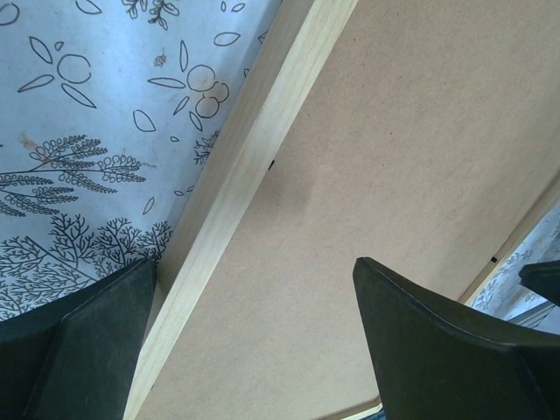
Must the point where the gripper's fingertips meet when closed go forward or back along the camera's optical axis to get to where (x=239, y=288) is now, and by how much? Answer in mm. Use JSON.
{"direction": "forward", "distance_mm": 31}

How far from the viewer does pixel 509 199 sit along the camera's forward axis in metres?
0.316

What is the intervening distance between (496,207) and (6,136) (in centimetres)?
32.8

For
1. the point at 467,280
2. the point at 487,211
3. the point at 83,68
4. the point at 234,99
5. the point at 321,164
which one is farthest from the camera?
the point at 467,280

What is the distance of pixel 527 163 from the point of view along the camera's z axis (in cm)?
29.9

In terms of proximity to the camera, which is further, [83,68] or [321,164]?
[321,164]

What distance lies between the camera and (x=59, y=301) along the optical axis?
94 millimetres

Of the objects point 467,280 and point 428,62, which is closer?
point 428,62

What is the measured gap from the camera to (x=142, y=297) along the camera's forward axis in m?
0.130

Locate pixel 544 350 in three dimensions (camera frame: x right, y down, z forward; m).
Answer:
(0.036, 0.019, 0.052)

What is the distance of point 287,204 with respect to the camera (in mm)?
167

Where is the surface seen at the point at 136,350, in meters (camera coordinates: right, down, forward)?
(-0.049, 0.048, 0.125)

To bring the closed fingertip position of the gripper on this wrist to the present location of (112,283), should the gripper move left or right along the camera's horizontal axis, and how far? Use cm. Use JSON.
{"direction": "left", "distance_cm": 3.9}

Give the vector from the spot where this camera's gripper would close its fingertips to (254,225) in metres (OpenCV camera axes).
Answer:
(-0.001, -0.014, 0.014)

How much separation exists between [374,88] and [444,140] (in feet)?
0.247

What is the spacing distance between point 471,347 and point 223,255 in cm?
11.0

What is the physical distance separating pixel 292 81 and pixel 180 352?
137 mm

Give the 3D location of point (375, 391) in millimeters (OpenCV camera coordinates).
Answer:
(101, 192, 400)

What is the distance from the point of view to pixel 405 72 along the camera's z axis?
16.7cm

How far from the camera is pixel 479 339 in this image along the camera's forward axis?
70 millimetres

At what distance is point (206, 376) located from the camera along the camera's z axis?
0.207m

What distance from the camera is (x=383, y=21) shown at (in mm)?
144

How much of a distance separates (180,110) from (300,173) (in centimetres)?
6.1

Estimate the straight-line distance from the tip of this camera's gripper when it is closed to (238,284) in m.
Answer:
0.035

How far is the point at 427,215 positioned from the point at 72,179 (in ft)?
0.696

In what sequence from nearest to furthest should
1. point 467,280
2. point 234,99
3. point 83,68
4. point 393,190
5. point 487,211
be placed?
point 83,68, point 234,99, point 393,190, point 487,211, point 467,280

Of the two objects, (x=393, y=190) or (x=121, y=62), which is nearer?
(x=121, y=62)
